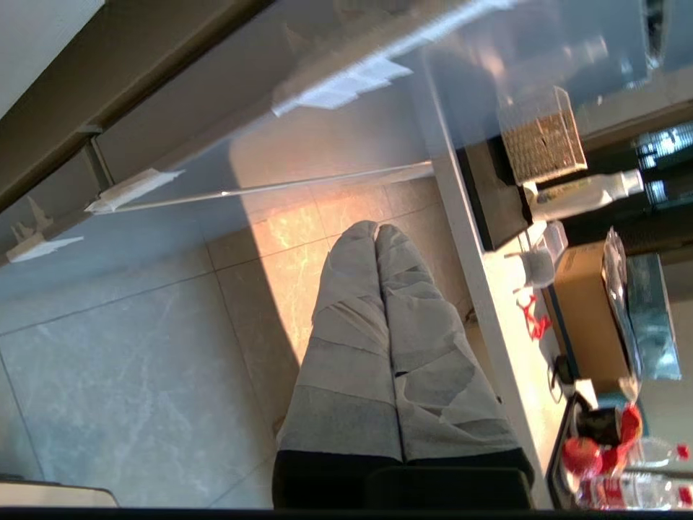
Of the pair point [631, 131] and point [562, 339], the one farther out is point [631, 131].
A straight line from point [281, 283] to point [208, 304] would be 311 mm long.
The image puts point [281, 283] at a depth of 1621 mm.
